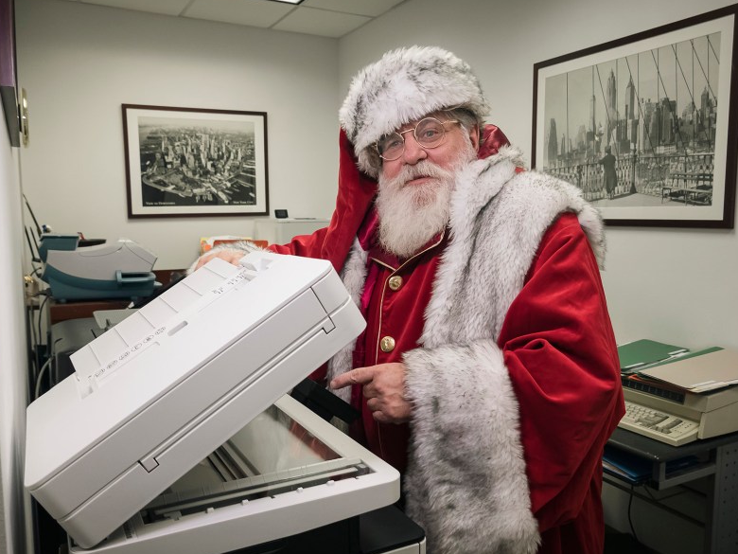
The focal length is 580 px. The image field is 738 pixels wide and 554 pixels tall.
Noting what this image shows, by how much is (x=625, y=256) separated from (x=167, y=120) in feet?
9.06

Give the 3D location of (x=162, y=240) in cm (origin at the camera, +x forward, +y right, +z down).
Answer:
(367, -130, -23)

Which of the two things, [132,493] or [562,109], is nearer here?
[132,493]

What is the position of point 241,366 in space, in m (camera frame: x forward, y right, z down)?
(0.57, -0.12, 0.09)

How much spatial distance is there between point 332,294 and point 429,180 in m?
0.72

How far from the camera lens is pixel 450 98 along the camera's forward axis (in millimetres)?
1277

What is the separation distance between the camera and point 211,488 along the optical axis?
0.65m

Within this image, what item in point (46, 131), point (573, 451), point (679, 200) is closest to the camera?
point (573, 451)

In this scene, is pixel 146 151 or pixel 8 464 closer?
pixel 8 464

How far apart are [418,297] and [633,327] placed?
145cm

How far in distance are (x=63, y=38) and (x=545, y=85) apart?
2.67 meters

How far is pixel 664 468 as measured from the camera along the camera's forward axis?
162 cm

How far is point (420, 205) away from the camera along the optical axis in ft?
4.10

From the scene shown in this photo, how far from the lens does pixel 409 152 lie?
4.23 feet

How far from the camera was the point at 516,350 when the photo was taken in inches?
37.5

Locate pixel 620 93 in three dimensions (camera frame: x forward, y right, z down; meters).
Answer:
(2.23, 0.95, -0.70)

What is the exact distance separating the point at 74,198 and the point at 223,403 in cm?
333

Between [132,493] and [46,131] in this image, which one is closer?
[132,493]

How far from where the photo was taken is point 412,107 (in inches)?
50.1

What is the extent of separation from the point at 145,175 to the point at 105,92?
0.52 metres

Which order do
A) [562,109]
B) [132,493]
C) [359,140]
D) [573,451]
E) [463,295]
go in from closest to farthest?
[132,493], [573,451], [463,295], [359,140], [562,109]

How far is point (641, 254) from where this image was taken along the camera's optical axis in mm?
2206

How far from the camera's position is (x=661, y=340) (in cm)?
215
